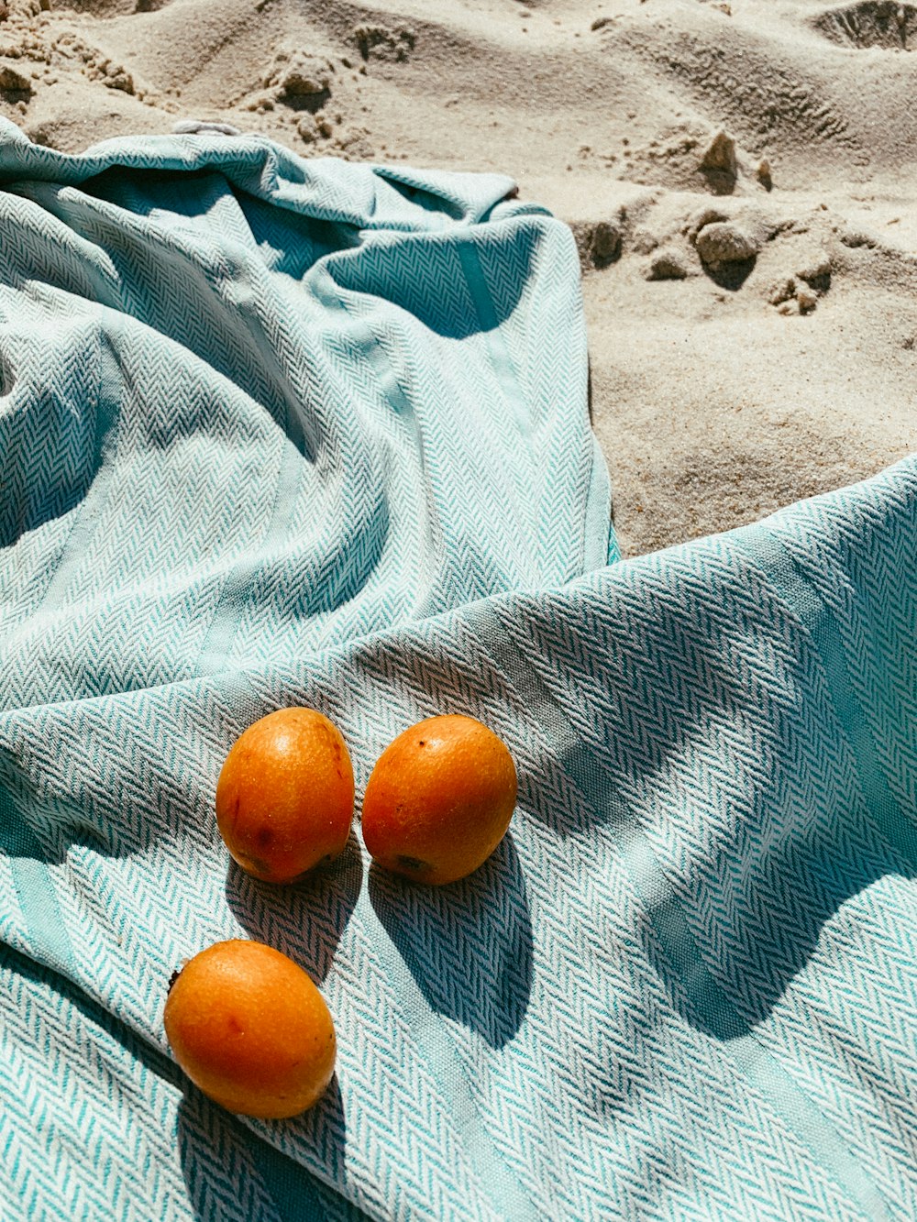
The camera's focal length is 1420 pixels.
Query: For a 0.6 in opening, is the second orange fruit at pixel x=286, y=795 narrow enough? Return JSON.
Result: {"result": false}
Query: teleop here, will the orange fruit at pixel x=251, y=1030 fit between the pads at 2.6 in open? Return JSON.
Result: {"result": true}
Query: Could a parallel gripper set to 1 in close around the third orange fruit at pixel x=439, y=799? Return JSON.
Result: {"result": false}
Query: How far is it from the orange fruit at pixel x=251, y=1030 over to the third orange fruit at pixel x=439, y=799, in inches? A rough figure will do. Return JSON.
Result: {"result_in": 3}
